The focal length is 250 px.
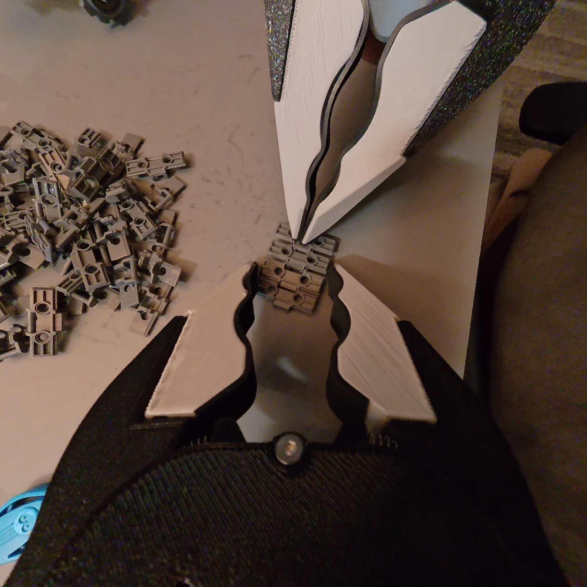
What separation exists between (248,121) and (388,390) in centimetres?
19.6

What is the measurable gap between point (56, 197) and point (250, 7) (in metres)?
0.215

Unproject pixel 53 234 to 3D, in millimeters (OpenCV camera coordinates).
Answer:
(-133, -33, 136)

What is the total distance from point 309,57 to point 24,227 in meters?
0.183

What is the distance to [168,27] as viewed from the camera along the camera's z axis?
0.644 feet

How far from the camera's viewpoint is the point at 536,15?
0.245 ft

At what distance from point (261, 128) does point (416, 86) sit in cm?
11.9

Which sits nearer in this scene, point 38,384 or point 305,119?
point 305,119

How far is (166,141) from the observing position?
0.569ft

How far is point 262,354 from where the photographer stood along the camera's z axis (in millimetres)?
143

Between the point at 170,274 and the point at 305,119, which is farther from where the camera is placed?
the point at 170,274

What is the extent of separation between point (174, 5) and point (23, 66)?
12.5 cm

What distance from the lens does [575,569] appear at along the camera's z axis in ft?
0.371

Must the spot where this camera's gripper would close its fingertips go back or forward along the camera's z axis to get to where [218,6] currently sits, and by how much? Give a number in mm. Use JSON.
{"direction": "forward", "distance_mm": 49}

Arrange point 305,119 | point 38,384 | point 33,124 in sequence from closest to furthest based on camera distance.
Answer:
1. point 305,119
2. point 38,384
3. point 33,124

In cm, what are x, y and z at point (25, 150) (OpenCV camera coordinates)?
(-17.9, -9.6, 16.5)

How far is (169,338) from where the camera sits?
84mm

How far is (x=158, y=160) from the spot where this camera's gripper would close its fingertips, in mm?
114

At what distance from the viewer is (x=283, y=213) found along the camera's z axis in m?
0.163

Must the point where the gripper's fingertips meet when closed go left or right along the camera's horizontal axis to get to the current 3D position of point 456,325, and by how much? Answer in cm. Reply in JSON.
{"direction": "right", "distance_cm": 9.8}

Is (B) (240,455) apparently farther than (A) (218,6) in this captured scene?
No

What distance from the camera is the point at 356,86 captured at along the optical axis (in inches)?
7.31

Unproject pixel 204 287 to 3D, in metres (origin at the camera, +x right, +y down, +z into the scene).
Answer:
(-0.054, -0.004, 0.151)

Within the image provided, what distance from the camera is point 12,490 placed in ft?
0.413

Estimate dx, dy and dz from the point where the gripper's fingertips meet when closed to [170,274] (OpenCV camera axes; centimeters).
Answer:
(-7.2, 0.3, -0.9)

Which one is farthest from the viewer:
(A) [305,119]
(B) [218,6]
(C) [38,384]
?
(B) [218,6]
